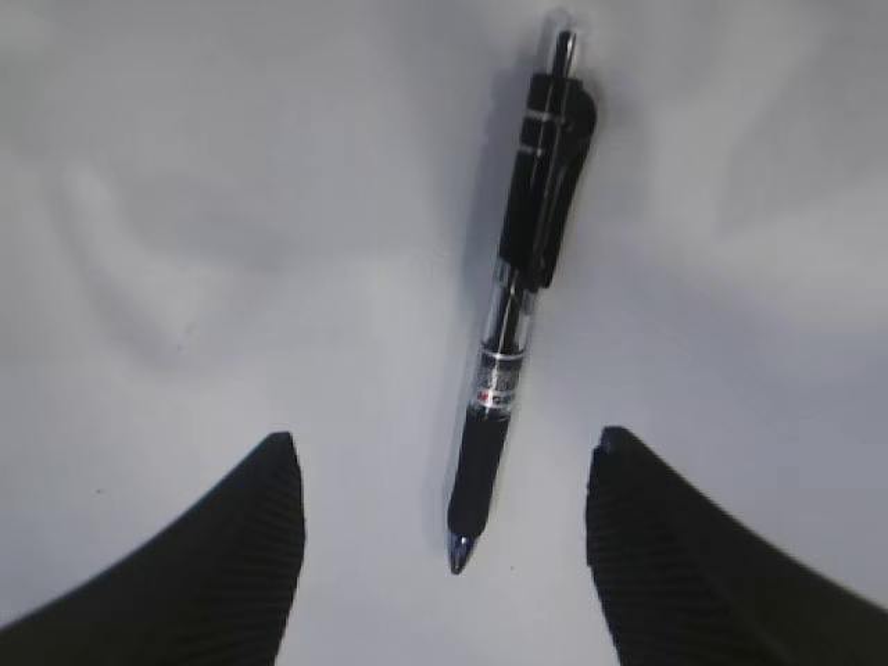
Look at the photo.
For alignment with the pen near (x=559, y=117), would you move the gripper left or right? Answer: Right.
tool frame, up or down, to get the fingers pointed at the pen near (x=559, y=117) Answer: Up.
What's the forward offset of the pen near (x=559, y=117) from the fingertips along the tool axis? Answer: 50 mm.
